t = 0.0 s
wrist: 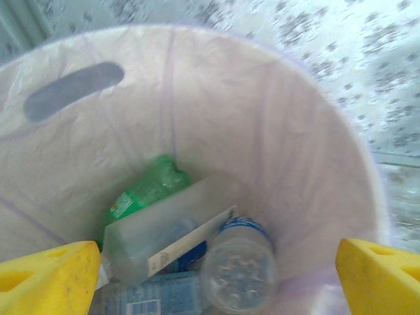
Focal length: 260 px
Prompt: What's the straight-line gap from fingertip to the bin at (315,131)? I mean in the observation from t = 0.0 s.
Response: Approximately 5.4 inches

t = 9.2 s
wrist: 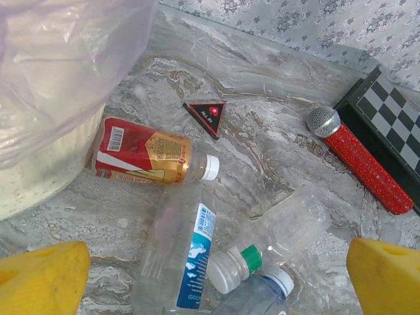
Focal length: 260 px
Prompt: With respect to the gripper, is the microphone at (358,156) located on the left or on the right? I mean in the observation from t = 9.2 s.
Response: Right

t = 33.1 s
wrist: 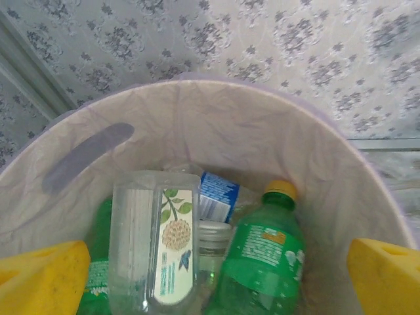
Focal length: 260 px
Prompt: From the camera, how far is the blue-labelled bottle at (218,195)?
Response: Approximately 9.8 inches

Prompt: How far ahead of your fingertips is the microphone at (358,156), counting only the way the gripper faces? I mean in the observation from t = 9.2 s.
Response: Approximately 12.4 inches

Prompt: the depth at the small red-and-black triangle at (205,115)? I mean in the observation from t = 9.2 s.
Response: Approximately 14.3 inches

